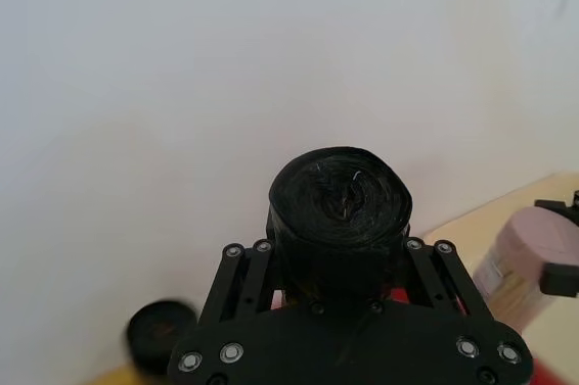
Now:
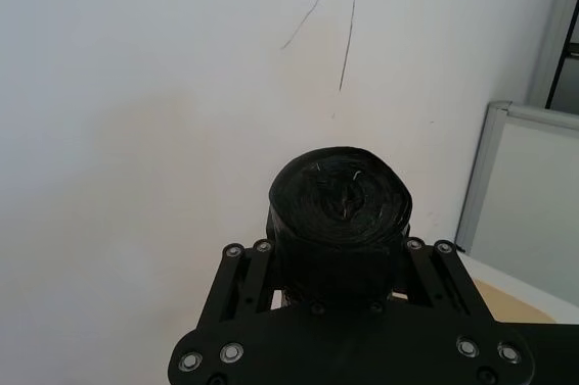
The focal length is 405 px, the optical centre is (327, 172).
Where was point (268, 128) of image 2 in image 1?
[495, 44]
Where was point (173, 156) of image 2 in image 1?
[437, 56]
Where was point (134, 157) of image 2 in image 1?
[418, 53]
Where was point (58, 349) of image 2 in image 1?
hidden
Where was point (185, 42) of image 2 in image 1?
out of view
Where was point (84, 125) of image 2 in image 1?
[401, 26]
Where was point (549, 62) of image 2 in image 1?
out of view
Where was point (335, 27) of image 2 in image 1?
out of view
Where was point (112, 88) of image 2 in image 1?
[419, 3]
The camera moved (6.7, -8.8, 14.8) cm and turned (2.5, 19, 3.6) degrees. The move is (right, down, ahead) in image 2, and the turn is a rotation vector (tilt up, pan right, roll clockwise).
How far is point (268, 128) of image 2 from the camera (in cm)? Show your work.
Same point in image 1: (495, 44)
Lens distortion: small
Without the rotation = (495, 44) rotated by (-2.5, -19, -3.6) degrees = (344, 66)
Disparity in x = 344 − 268 = 76 px
Pixels from centre = 344 − 327 = 17 px
Depth = (focal length × move right − pixels from centre × move ahead) ÷ disparity = (405 × 6.7 − 17 × 14.8) ÷ 76 = (2713.5 − 251.6) ÷ 76 = 2461.9 ÷ 76 = 32.4 cm
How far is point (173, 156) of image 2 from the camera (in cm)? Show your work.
Same point in image 1: (437, 56)
Lens distortion: small
Without the rotation = (437, 56) rotated by (-2.5, -19, -3.6) degrees = (293, 76)
Disparity in x = 293 − 173 = 120 px
Pixels from centre = 293 − 327 = -34 px
Depth = (focal length × move right − pixels from centre × move ahead) ÷ disparity = (405 × 6.7 − (-34) × 14.8) ÷ 120 = (2713.5 − (-503.2)) ÷ 120 = 3216.7 ÷ 120 = 26.8 cm
